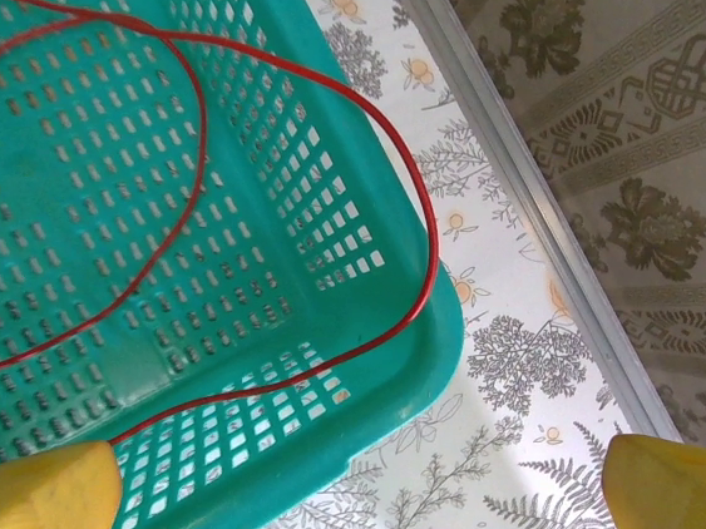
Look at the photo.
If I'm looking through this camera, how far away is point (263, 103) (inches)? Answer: Estimated at 8.3 in.
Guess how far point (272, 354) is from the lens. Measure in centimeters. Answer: About 25.2 cm from the camera.
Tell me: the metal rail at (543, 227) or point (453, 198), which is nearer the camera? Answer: Point (453, 198), it seems.
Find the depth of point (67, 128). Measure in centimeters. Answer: I'd estimate 25.0 cm.
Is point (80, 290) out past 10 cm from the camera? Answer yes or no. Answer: Yes.
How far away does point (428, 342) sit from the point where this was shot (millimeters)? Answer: That's 172 mm.
